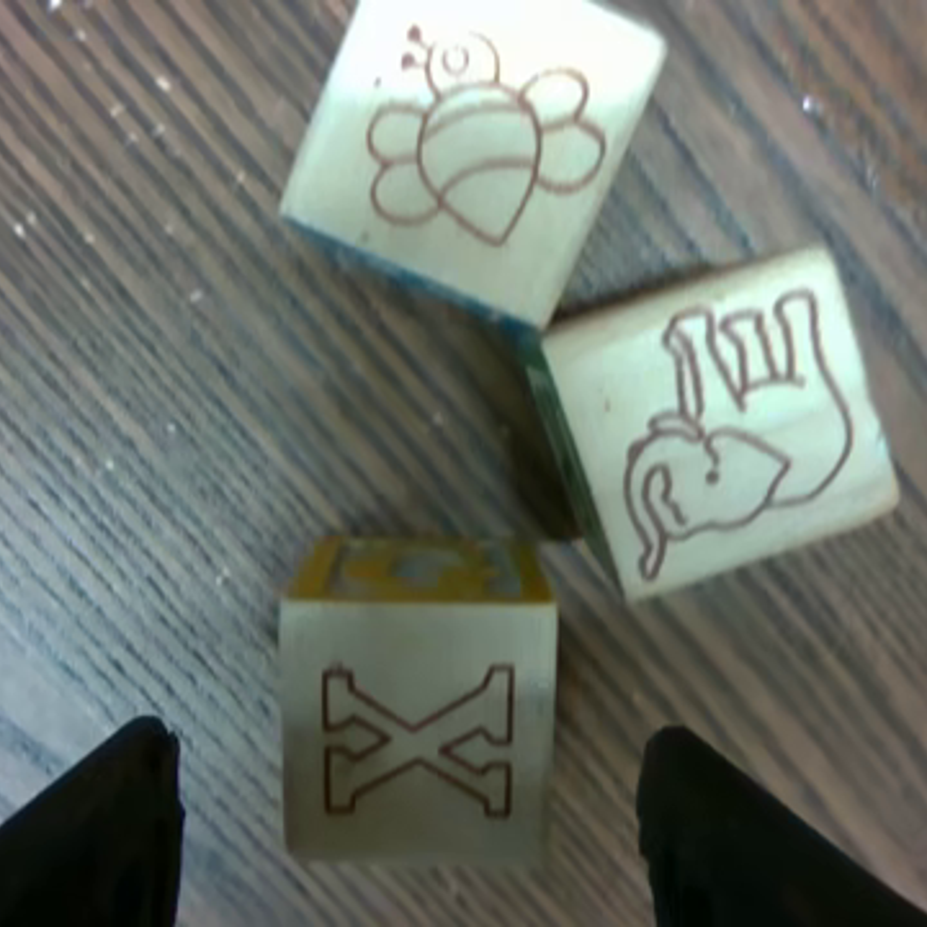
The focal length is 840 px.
If the robot picked up the elephant cube located at (704,400) and carried it over to the bee cube located at (485,91), would it move up or down in the image?
Answer: Up
In the camera view, which way is the elephant cube located at (704,400) from the bee cube located at (485,91): left or right?
Answer: Right
